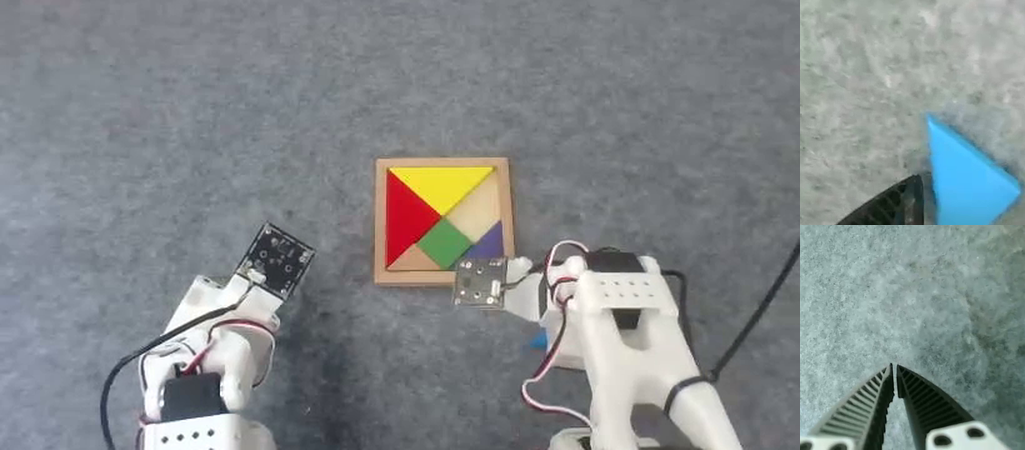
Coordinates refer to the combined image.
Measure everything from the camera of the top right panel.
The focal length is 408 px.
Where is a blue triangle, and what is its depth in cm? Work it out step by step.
Pixel: (967, 184)
Edge pixels: (931, 189), (1017, 178)
Span in the image = sqrt((1017 - 931)^2 + (189 - 178)^2) = 87 px
Physical span: about 2.5 cm
Distance = focal length * physical span / span in the image = 408 * 2.5 / 87 = 11.7 cm
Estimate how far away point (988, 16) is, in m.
0.10
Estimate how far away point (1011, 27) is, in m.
0.10
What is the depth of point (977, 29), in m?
0.10
